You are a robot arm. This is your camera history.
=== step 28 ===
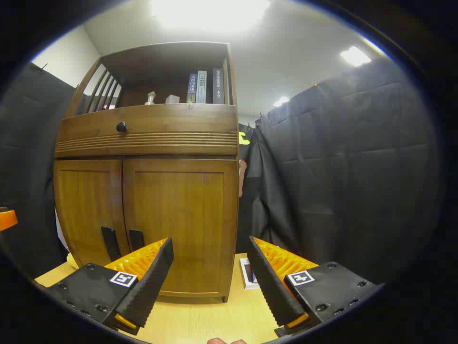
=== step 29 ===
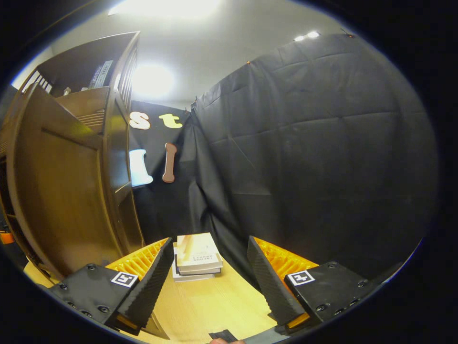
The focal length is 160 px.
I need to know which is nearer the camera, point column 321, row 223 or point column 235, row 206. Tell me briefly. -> That would be point column 321, row 223.
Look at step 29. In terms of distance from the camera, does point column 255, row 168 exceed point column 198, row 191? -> no
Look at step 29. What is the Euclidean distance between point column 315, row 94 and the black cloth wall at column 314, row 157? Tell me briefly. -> I'd say 32.8 centimeters.
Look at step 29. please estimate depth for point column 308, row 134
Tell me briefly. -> I'd say 58.8 centimeters.
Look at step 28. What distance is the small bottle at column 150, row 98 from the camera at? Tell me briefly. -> The small bottle at column 150, row 98 sits about 51.6 centimeters away.
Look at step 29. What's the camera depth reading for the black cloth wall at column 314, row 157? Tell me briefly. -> Depth: 58.0 centimeters.
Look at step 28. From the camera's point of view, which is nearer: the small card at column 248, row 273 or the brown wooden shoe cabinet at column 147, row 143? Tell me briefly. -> the brown wooden shoe cabinet
